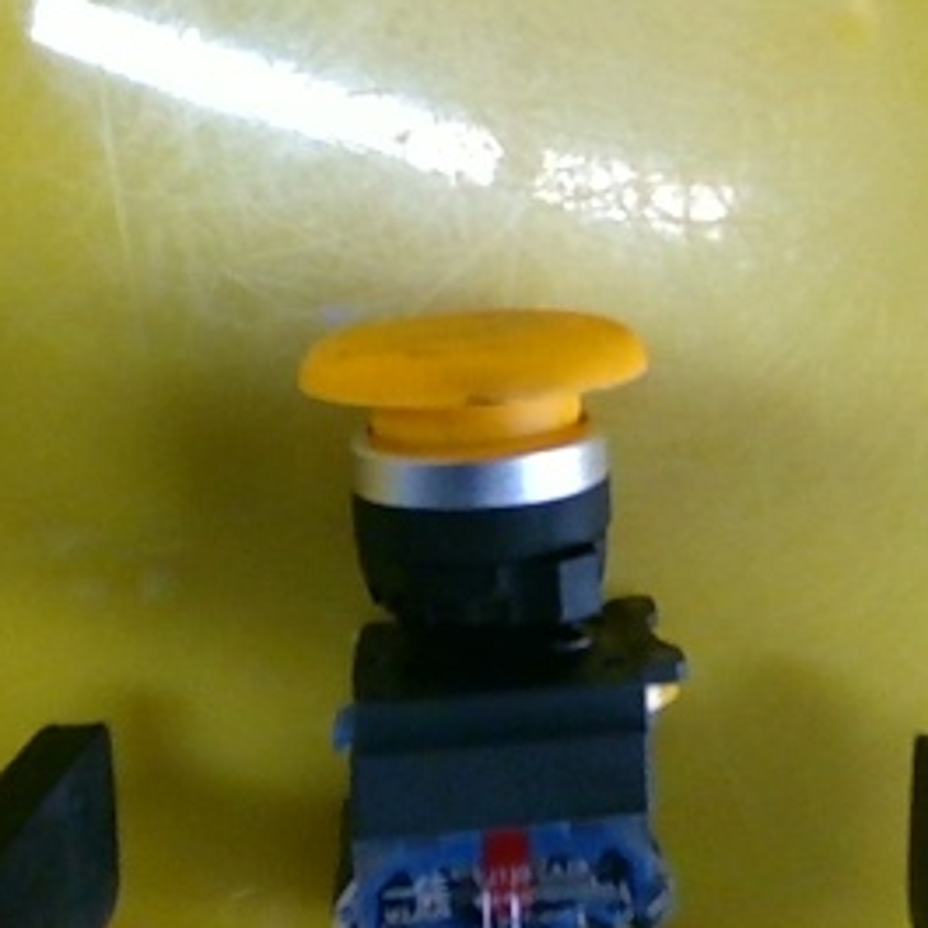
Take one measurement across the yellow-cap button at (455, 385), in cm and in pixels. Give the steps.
True size ≈ 3.5 cm
Edge pixels: (299, 385), (621, 385)
Apparent size = 621 - 299 = 322 px
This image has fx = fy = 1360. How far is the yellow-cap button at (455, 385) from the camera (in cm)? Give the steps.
Distance = focal length × true size / apparent size = 1360 × 3.5 / 322 = 14.8 cm
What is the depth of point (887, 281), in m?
0.182
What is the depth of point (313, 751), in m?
0.171
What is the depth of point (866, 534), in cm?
18.2
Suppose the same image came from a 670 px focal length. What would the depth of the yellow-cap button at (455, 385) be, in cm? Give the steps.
Distance = focal length × true size / apparent size = 670 × 3.5 / 322 = 7.3 cm
